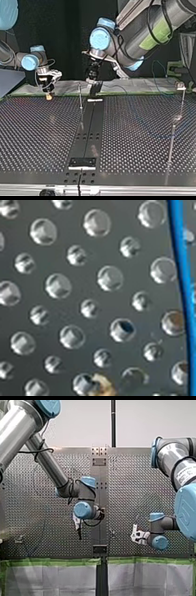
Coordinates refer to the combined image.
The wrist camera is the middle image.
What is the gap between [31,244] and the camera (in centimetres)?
21.4

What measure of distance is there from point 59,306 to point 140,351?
34 mm

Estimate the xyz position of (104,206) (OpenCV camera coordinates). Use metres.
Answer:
(0.003, -0.032, 0.202)

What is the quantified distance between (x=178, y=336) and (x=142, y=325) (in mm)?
14

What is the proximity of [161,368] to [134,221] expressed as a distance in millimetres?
56

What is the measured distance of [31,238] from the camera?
0.701ft

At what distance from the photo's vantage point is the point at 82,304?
21.5 cm

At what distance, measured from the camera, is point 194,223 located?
195mm

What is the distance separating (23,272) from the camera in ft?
0.716

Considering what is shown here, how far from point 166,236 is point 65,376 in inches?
2.72

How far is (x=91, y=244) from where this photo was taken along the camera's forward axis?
208mm

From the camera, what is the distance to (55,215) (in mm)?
209

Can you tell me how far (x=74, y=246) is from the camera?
0.209m

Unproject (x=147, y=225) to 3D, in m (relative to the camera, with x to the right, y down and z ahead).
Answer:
(0.017, -0.025, 0.200)
